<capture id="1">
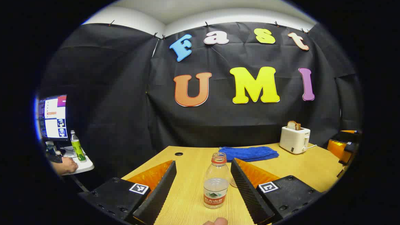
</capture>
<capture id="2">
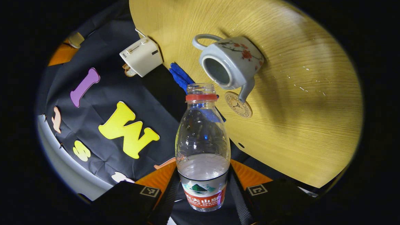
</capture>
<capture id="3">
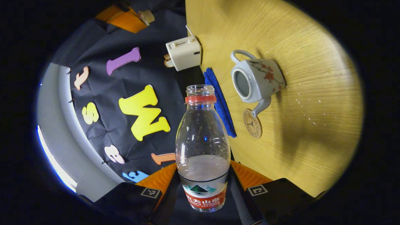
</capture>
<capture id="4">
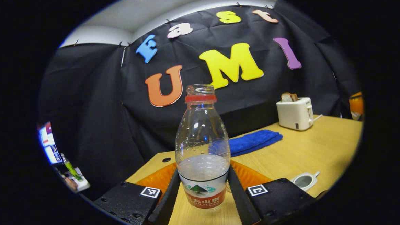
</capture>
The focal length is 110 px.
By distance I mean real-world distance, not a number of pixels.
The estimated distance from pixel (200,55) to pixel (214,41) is 16.2 centimeters.
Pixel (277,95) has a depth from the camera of 52.9 centimeters.
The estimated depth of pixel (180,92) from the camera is 62.4 centimeters.
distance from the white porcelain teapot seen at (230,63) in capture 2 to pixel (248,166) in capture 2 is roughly 85.5 centimeters
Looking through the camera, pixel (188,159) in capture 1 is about 51.3 centimeters away.
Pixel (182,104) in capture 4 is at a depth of 62.0 centimeters.
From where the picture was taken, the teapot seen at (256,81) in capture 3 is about 10.9 centimeters away.
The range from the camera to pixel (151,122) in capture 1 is 78.7 centimeters.
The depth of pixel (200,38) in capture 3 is 37.7 centimeters.
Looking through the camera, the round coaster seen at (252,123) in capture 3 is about 27.4 centimeters away.
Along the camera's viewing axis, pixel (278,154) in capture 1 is 42.5 centimeters out.
